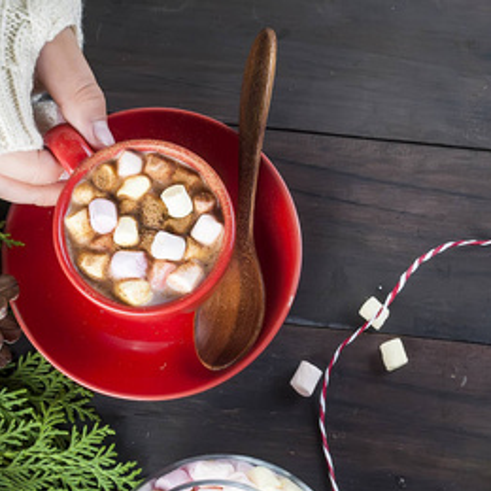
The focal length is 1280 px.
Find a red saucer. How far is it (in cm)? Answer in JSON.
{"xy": [138, 342], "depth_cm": 68.4}
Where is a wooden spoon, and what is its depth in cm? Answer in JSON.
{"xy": [244, 267], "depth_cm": 67.1}
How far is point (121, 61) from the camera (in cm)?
72.6
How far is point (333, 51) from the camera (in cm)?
72.8
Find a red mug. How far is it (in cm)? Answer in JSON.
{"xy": [93, 159], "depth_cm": 62.5}
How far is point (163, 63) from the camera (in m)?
0.73
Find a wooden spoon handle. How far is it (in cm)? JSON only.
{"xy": [253, 121], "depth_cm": 63.1}
